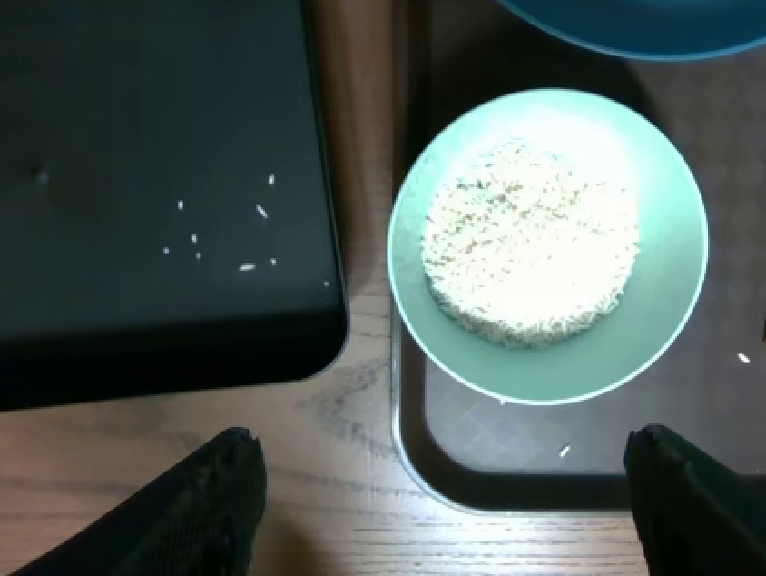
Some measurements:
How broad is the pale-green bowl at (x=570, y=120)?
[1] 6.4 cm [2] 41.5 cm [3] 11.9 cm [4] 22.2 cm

[3]

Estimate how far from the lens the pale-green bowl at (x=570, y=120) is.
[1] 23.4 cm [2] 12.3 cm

[1]

